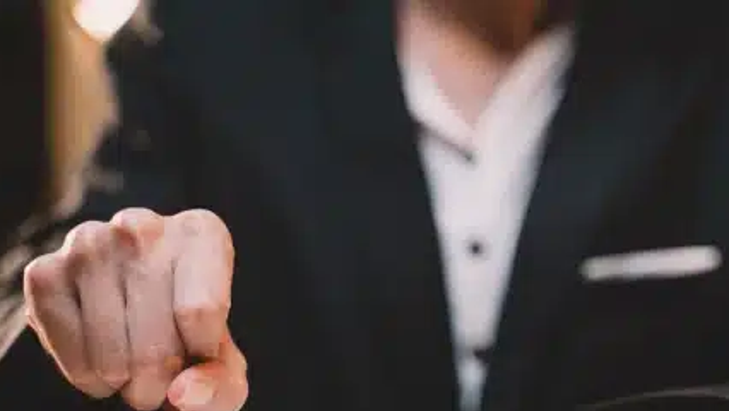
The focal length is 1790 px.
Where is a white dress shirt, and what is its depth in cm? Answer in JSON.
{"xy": [483, 189], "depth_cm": 126.0}
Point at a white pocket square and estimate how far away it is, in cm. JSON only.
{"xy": [652, 264], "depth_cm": 123.2}
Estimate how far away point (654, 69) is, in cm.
125.3
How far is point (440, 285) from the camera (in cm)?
122.7
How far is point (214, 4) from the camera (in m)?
1.300
